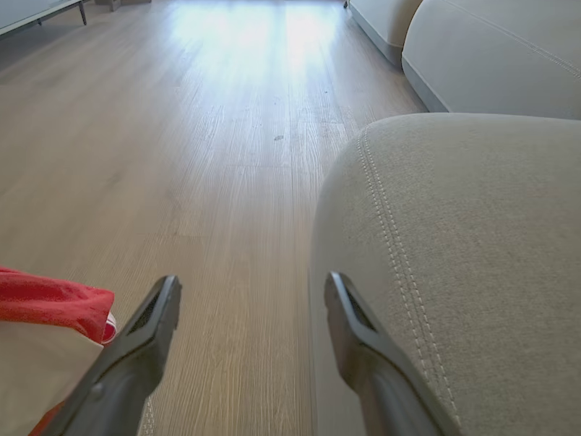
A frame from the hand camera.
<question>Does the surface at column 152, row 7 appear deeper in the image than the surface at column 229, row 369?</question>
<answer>yes</answer>
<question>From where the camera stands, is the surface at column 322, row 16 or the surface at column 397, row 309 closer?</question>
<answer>the surface at column 397, row 309</answer>
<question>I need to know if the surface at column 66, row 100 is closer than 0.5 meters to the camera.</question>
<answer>no</answer>
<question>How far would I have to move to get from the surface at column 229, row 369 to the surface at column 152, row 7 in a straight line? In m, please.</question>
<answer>2.88 meters</answer>
